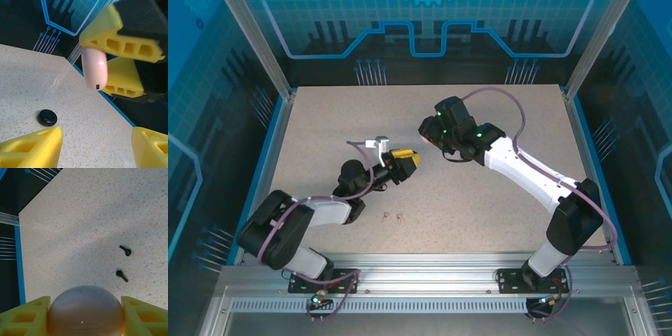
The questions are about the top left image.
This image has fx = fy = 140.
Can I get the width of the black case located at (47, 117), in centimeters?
Somewhere near 4.9 cm.
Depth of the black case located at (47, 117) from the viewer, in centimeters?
Roughly 33.4 cm from the viewpoint.
